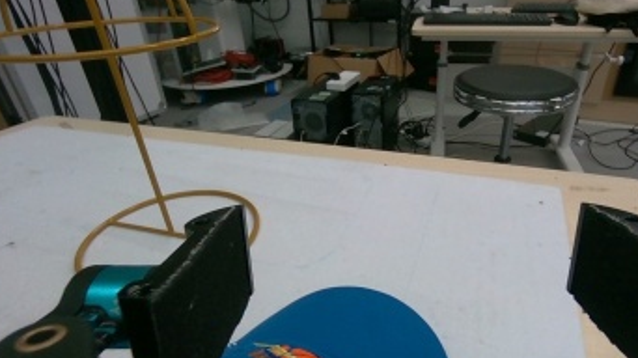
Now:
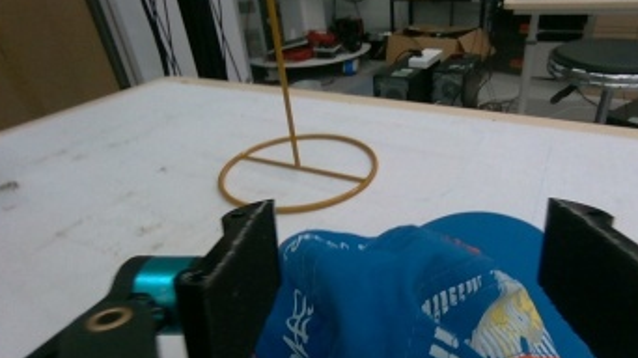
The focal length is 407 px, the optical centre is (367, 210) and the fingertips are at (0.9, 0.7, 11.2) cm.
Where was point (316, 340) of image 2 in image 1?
out of view
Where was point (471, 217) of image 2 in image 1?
[337, 295]
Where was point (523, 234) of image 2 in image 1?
[388, 311]
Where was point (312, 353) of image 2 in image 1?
out of view
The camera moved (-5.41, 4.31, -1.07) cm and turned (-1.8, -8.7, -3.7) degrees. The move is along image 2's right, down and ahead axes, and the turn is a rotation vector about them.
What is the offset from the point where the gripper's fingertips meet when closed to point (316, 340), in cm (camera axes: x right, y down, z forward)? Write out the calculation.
In image 1: out of view, so can't triangulate
Depth by eye ≈ 13.1 cm
Right of the camera = (x − centre x) × depth / focal length = (316 − 367) × 13.1 / 407 = -1.6 cm
Down from the camera = (y − centre y) × depth / focal length = (340 − 210) × 13.1 / 407 = 4.2 cm
Offset = (right, down, depth) − fingertips = (-1.6, 4.2, 13.1) − (0.9, 0.7, 11.2) = (-2.5, 3.5, 1.9) cm
Would the fingertips close on that exact spot? no
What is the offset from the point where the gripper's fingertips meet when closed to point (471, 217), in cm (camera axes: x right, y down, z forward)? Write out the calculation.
In image 1: (337, 295)
Lens distortion: small
Without the rotation = (337, 295) rotated by (1.8, 8.7, 3.7) degrees = (394, 282)
Shift in x = 394 − 471 = -77 px
Pixels from centre = 394 − 367 = 27 px
Depth = (focal length × move right − pixels from centre × move ahead) / shift = (407 × (-5.41) − 27 × (-1.07)) / (-77) = (-2201.87 − (-28.89)) / (-77) = -2172.98 / (-77) = 28.2 cm
Right of the camera = (x − centre x) × depth / focal length = (471 − 367) × 28.2 / 407 = 7.2 cm
Down from the camera = (y − centre y) × depth / focal length = (217 − 210) × 28.2 / 407 = 0.5 cm
Offset = (right, down, depth) − fingertips = (7.2, 0.5, 28.2) − (0.9, 0.7, 11.2) = (6.3, -0.2, 17.0) cm
Would the fingertips close on that exact spot? no
